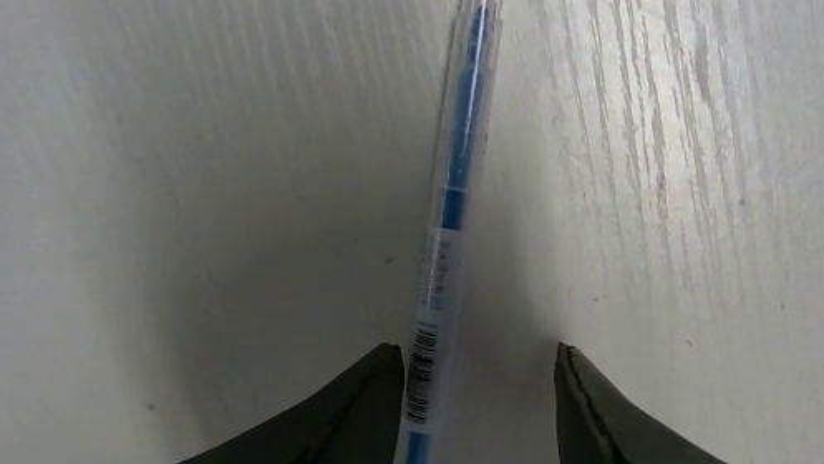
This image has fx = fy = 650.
Does the TCP fall short of the light-blue pen seen at (446, 212) after 1 cm along its heading? Reply YES or NO.
Answer: YES.
Is the light-blue pen seen at (446, 212) within 5.1 cm of the gripper's line of approach? Reply YES or NO.
Answer: YES.
